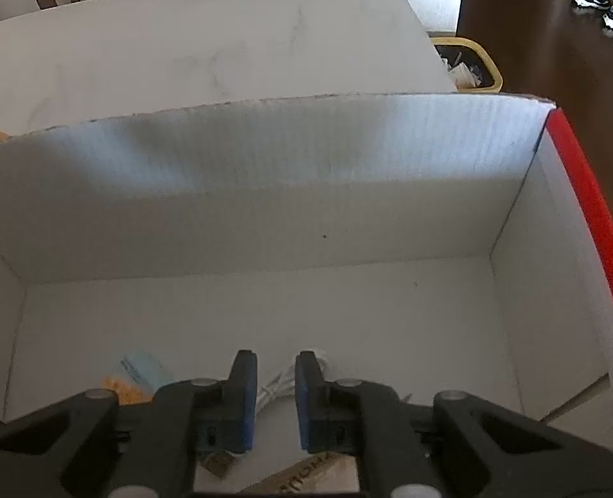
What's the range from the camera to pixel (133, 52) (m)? 0.388 m
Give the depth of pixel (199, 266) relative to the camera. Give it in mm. 249 mm
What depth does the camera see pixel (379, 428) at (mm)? 79 mm
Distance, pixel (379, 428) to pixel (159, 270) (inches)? 7.7 in
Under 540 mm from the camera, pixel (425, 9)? No
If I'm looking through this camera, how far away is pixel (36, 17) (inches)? 18.0 in
